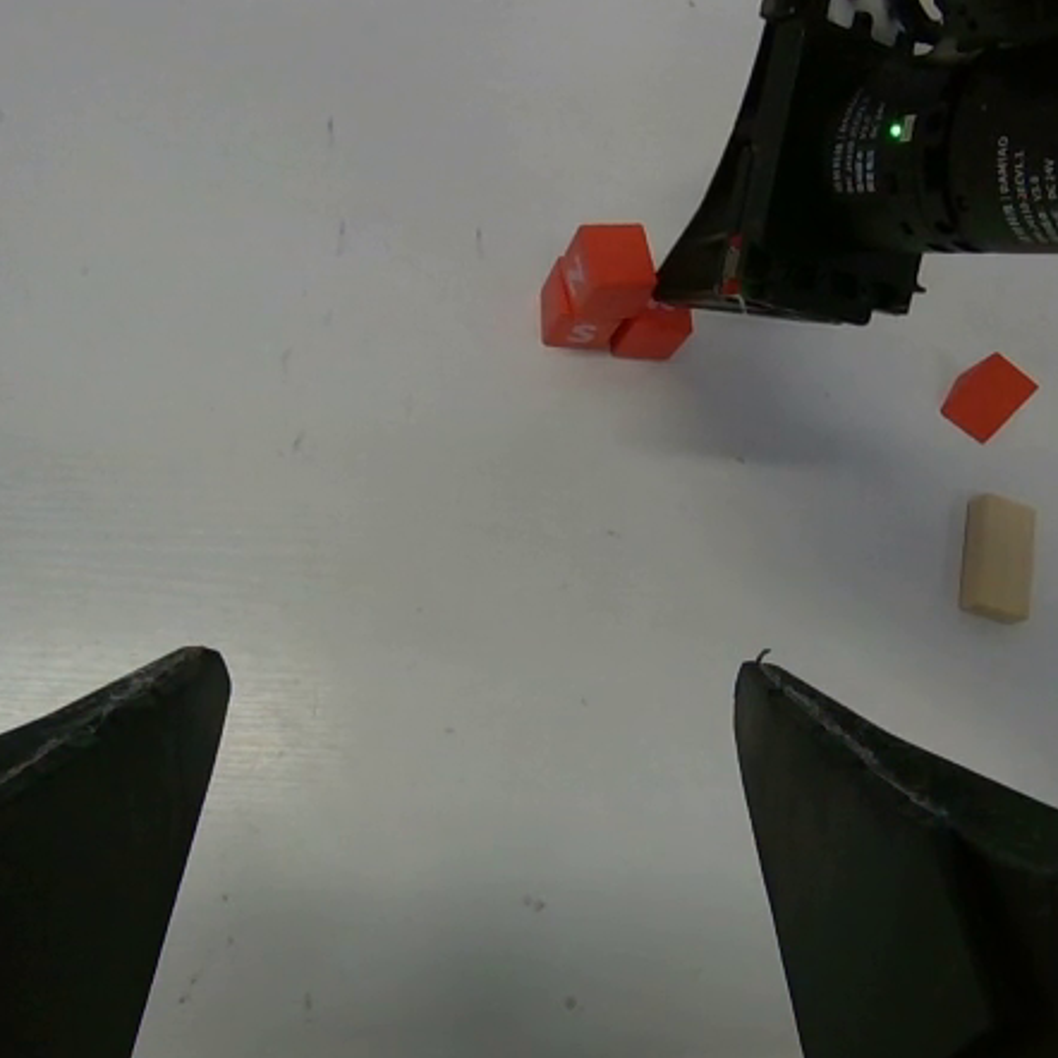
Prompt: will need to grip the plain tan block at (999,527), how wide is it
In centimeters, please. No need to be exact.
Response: 3 cm

